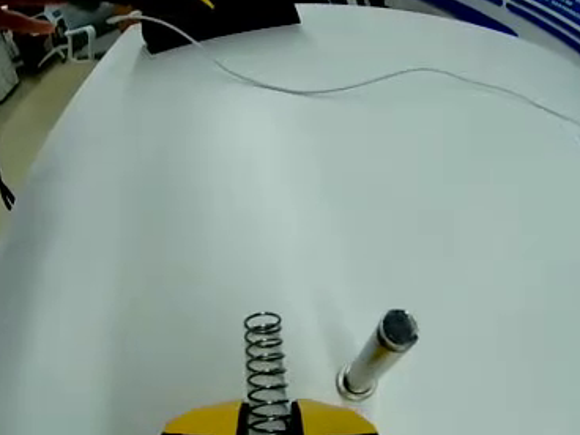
the surface at (412,304) depth from viewpoint: 14.5 cm
the surface at (421,232) z distance from camera: 17.6 cm
far object the surface at (360,330) vs the surface at (259,104): the surface at (259,104)
deeper of the surface at (486,385) and the surface at (316,114): the surface at (316,114)
the surface at (59,70) depth: 254.1 cm
